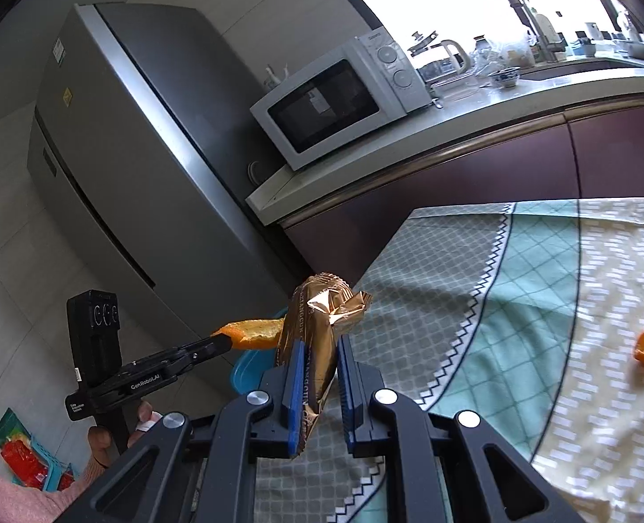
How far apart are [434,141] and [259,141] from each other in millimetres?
568

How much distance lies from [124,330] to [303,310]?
138.0 cm

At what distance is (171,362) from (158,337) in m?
1.226

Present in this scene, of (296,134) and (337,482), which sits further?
(296,134)

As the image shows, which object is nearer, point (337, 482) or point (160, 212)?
point (337, 482)

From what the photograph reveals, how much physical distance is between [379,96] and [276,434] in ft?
2.320

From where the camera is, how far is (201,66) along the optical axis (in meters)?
0.667

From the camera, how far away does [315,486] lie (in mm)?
155

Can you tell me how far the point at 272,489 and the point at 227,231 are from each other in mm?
546

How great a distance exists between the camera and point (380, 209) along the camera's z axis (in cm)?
57.7

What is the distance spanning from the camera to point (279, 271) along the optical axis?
0.704 metres

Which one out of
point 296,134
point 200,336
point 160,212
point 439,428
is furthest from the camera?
point 200,336

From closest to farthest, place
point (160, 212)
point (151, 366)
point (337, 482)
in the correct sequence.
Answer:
point (337, 482)
point (151, 366)
point (160, 212)

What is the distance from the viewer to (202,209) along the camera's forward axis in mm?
588

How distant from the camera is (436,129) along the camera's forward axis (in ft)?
1.442

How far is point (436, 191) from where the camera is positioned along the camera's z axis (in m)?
0.515

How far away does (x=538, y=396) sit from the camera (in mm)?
120

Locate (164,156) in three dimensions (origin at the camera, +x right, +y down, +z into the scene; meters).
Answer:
(-0.359, -0.247, 0.519)

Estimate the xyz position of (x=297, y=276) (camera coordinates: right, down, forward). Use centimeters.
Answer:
(-6.9, 4.1, 75.5)

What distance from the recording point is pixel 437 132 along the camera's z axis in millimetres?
442

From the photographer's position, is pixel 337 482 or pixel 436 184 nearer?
pixel 337 482

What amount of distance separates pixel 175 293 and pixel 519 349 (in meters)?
0.948

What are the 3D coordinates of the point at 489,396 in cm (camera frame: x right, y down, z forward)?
(11.6, 9.0, 14.4)
